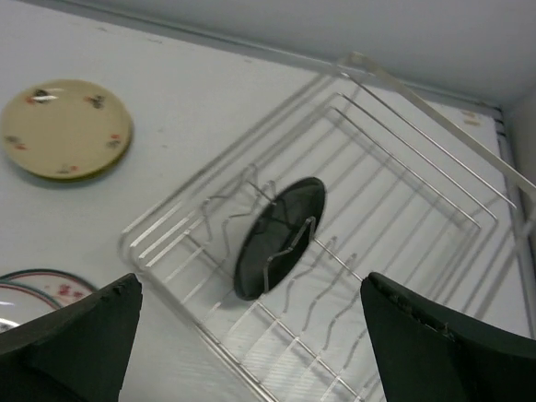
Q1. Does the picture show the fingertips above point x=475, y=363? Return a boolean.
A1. True.

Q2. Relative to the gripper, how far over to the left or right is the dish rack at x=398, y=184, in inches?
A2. Right 8.4 inches.

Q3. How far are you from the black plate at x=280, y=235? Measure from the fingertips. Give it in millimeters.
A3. 205 millimeters.

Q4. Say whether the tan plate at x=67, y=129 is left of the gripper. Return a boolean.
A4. True

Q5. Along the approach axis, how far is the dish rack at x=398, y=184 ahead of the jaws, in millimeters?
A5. 307 millimeters.

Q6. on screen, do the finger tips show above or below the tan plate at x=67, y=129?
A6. Below.

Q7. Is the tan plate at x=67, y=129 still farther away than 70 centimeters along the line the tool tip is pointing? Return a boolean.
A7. False

